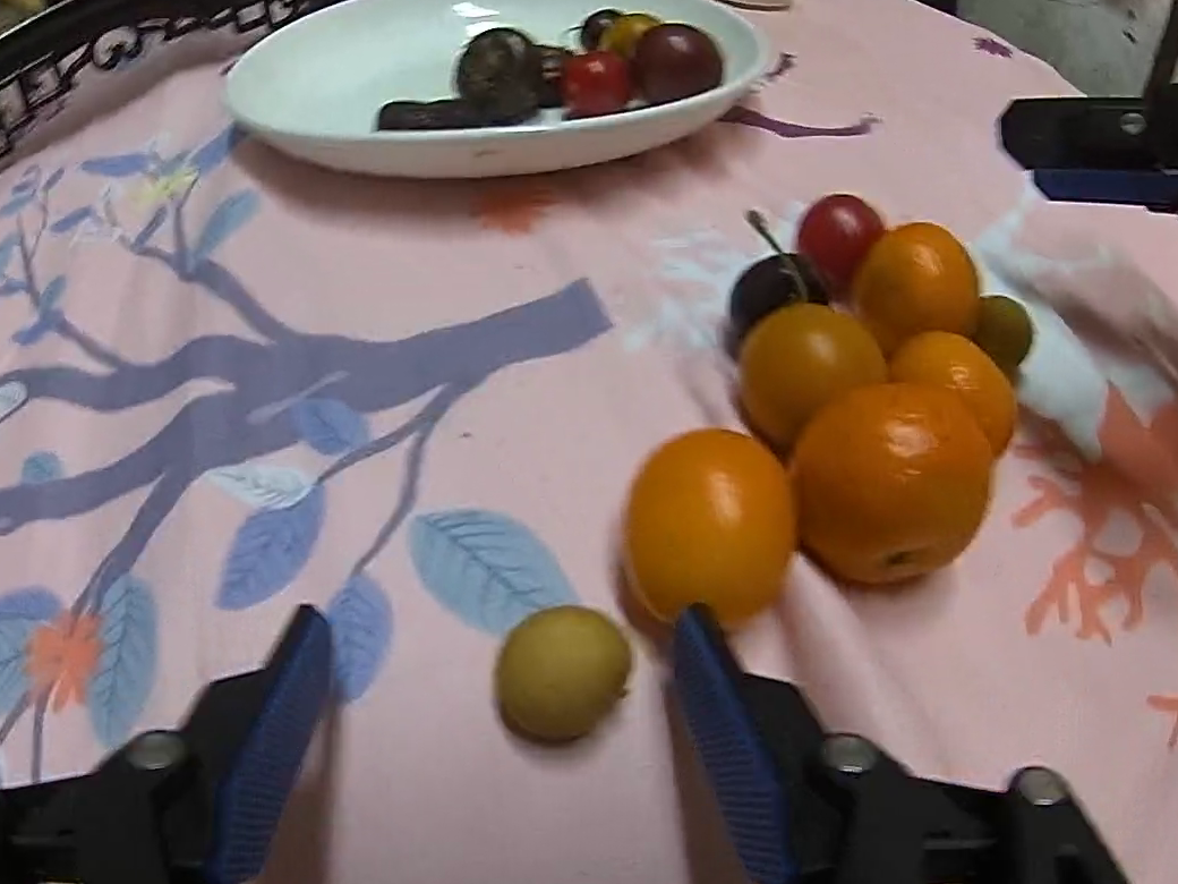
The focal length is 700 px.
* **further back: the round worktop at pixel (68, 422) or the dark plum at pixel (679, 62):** The dark plum
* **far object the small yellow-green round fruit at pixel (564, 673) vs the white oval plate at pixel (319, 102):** The white oval plate
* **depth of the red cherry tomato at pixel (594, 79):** 25 centimeters
